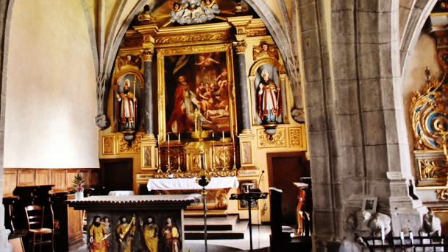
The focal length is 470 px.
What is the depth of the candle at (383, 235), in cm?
419.1
